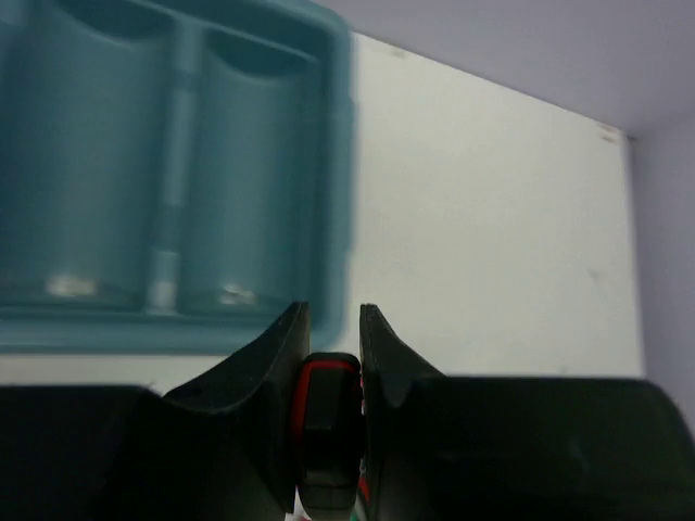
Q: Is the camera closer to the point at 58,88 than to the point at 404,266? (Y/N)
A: Y.
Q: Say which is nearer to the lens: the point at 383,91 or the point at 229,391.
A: The point at 229,391.
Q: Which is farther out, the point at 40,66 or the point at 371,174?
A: The point at 371,174.
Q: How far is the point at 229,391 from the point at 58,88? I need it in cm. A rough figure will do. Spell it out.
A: Thirty-nine centimetres.
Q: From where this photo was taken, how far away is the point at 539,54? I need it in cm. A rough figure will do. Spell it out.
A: Fifty-one centimetres.
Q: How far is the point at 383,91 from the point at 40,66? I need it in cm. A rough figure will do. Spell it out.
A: Thirty-three centimetres.
